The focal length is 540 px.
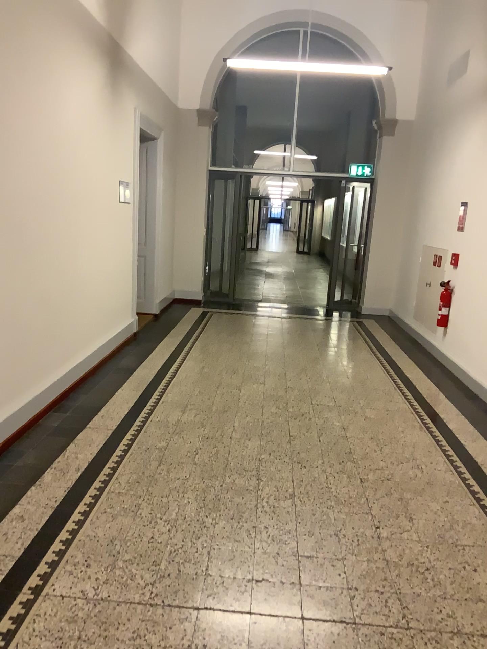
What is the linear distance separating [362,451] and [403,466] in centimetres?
29

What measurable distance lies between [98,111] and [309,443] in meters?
3.33

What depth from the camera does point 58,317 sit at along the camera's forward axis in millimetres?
3998

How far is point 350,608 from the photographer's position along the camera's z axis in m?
2.12

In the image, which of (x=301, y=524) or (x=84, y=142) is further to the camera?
(x=84, y=142)

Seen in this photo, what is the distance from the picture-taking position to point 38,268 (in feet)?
11.8

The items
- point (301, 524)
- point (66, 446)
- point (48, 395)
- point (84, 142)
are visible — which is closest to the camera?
point (301, 524)

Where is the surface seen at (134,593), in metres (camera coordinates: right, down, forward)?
(-0.43, 1.09, 2.13)

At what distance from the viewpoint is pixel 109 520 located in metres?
2.62

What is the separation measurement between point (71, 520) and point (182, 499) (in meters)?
0.57

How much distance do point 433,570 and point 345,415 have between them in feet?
6.04

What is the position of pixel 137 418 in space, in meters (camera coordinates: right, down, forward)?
(-0.76, 0.72, 3.87)

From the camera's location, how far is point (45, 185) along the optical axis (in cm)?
362

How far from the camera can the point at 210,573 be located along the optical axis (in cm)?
228

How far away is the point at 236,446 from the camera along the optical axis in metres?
3.53

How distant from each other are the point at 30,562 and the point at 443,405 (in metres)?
3.42

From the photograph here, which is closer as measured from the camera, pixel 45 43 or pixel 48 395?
pixel 45 43

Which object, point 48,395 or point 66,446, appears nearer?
point 66,446

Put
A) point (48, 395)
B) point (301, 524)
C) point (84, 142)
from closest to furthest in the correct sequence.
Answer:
point (301, 524)
point (48, 395)
point (84, 142)

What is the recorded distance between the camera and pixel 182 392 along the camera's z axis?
4.46m

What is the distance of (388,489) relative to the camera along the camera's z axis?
10.1 ft

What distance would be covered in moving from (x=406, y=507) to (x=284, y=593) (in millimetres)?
1015

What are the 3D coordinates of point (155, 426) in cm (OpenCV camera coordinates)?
(-61, 76, 377)
